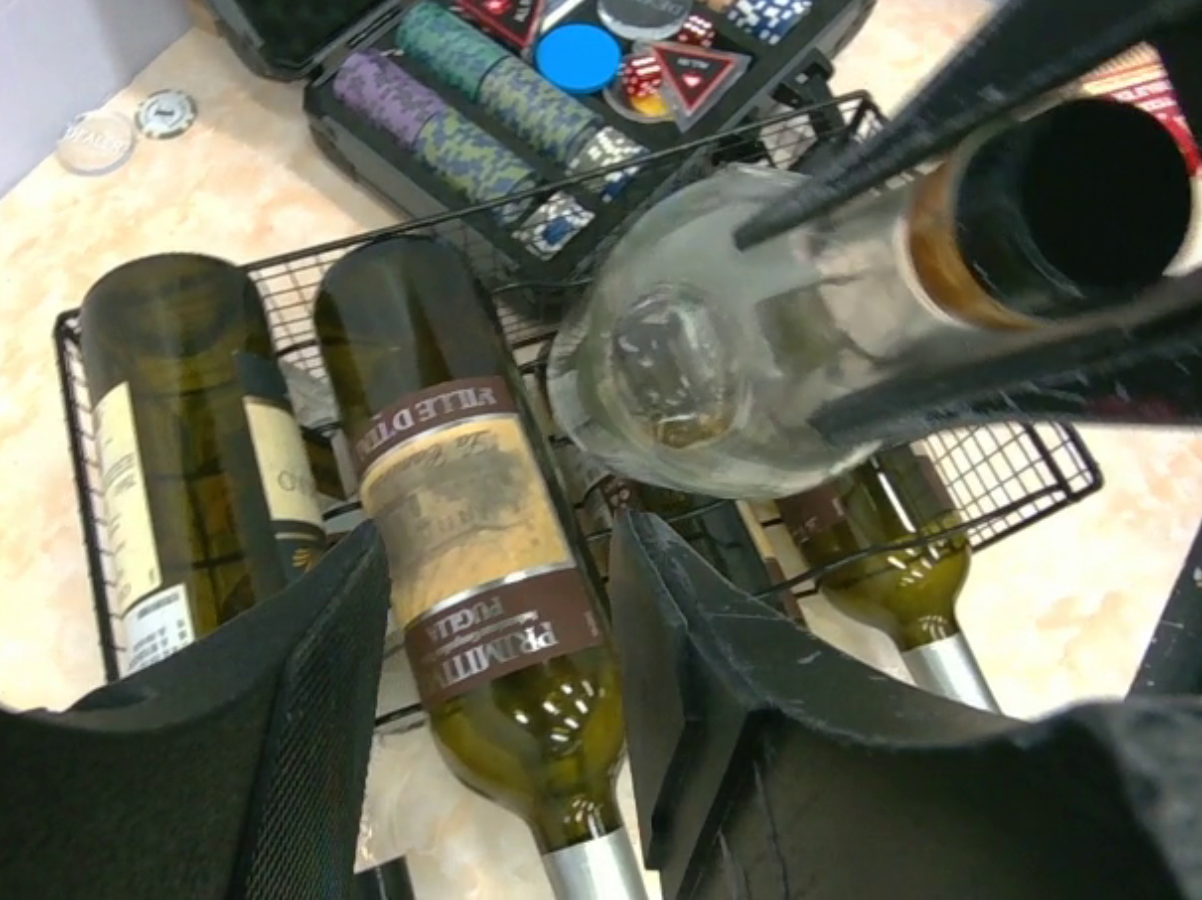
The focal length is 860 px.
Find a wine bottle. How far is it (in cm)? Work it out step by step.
Pixel: (217, 531)
Endpoints: (101, 472), (301, 436)
Apparent size = √((301 - 101)² + (472 - 436)²) = 203 px
True size ≈ 6.9 cm
Distance from the camera = focal length · true size / apparent size = 860 · 6.9 / 203 = 29.2 cm
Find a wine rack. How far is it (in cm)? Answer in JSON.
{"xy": [988, 453], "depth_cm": 47.6}
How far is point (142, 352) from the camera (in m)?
0.308
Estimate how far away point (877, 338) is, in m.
0.152
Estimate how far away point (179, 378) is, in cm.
30.6
